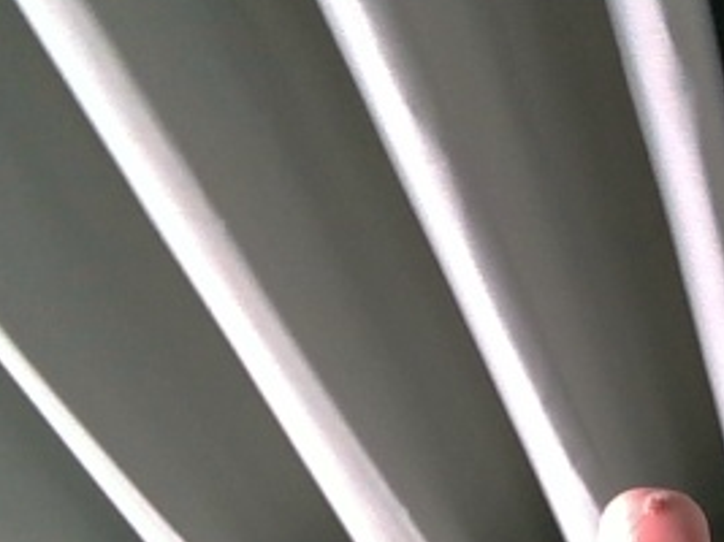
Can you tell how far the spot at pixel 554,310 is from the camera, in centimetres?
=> The camera is 50.7 centimetres from the spot at pixel 554,310.
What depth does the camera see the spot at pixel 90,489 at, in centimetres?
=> 73.4 centimetres, roughly.
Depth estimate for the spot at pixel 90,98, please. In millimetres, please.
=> 487 millimetres from the camera.
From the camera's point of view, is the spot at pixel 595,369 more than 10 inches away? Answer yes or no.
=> Yes
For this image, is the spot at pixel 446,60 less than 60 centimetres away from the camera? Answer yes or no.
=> Yes
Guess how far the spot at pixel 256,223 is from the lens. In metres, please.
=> Around 0.517 metres.
